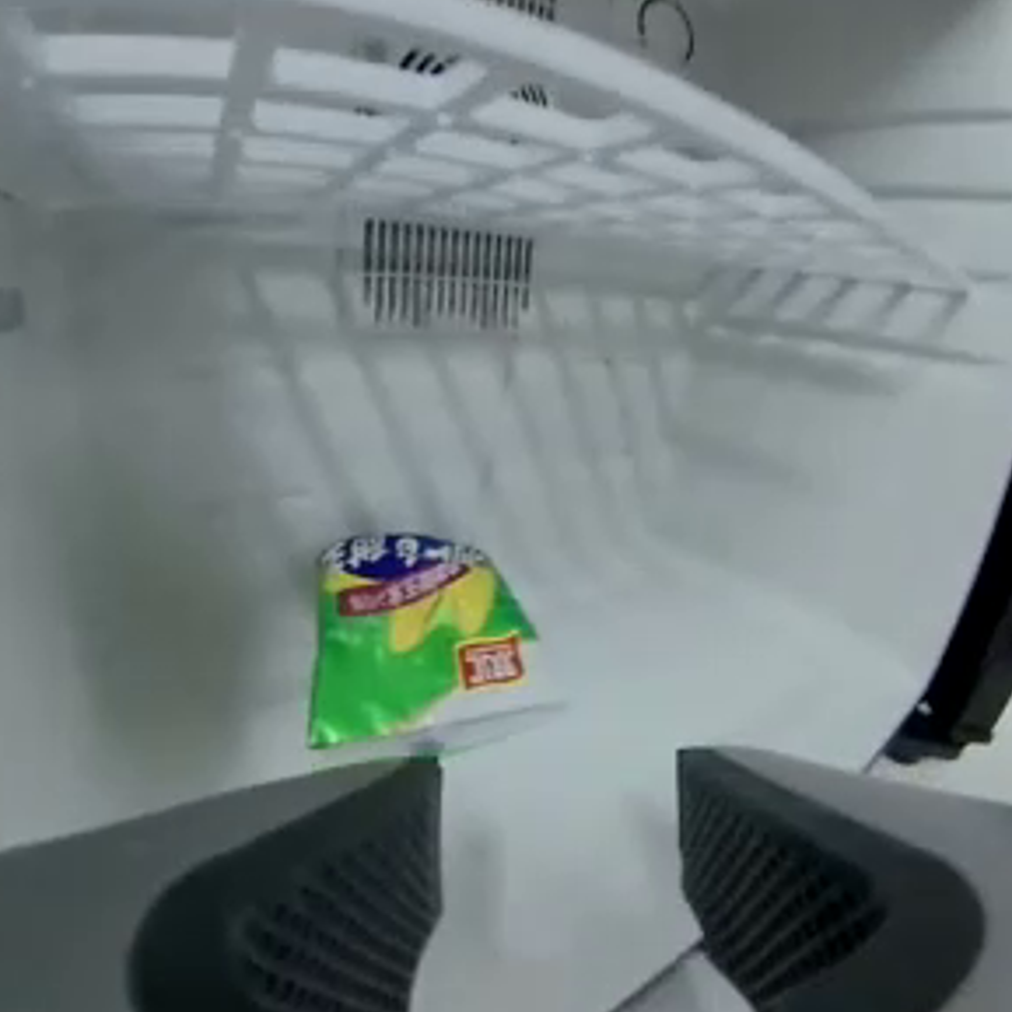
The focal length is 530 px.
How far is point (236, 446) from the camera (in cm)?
18.2
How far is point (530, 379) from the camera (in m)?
0.258
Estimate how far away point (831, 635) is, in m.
0.280
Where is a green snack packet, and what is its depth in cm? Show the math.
Position in the image: (418, 639)
Opposite edges: (316, 640), (534, 640)
Span in pixels = 534 - 316 = 218 px
Real span ≈ 8.5 cm
Depth = focal length × real span / span in pixels = 530 × 8.5 / 218 = 20.7 cm
